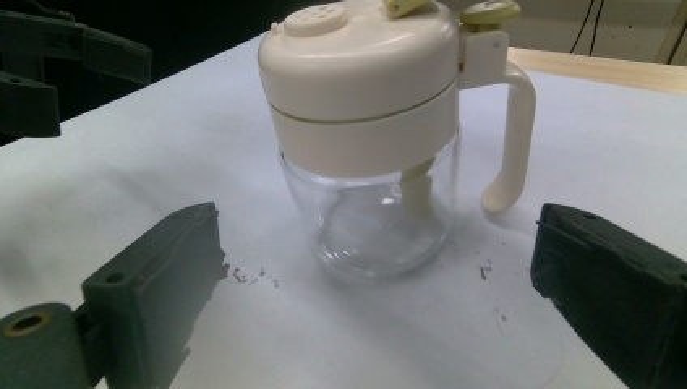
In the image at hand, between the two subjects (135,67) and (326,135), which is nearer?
(326,135)

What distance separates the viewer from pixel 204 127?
33.7 centimetres

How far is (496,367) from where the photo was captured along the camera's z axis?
13.9 centimetres

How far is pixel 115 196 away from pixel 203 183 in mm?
71

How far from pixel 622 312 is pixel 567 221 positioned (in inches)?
0.82

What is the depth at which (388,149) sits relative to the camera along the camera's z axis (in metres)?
0.124

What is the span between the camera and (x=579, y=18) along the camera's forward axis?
3.801ft

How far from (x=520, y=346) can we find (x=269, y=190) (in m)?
0.176

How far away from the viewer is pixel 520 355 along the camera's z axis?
0.141m

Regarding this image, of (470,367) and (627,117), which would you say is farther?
(627,117)

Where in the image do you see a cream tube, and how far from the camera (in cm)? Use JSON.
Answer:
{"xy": [417, 190], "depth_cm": 14.6}

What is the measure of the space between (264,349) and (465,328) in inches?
3.57

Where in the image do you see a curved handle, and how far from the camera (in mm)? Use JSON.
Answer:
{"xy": [512, 135], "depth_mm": 163}

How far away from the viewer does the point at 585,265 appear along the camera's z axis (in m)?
0.076

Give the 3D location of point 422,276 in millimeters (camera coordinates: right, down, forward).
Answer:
(40, 41, 176)

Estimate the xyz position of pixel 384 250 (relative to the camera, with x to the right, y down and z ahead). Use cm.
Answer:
(2.2, 2.8, 17.9)

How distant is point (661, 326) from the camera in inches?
2.43

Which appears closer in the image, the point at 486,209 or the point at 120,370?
the point at 120,370

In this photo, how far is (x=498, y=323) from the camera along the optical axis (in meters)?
0.152
